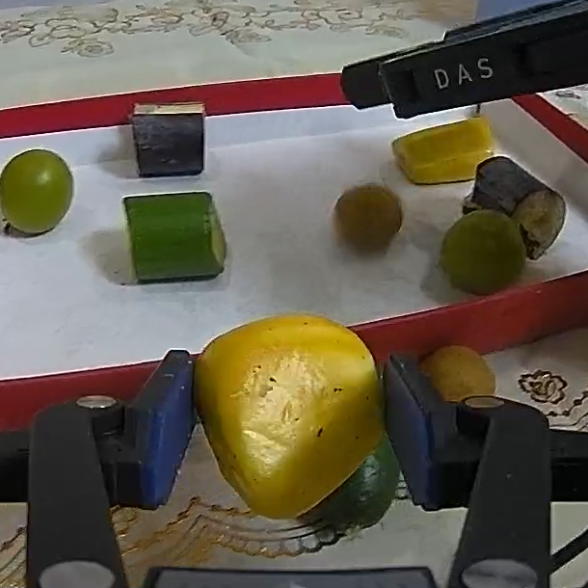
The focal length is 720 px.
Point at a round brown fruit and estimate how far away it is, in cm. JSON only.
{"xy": [366, 214], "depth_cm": 31.5}
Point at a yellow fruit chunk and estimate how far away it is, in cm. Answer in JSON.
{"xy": [287, 403], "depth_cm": 13.3}
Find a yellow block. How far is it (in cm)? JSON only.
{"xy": [441, 149], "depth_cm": 35.3}
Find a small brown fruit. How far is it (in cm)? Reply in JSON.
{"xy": [458, 374], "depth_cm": 22.2}
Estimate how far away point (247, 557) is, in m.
0.18
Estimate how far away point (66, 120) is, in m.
0.35
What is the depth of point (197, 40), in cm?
51.7
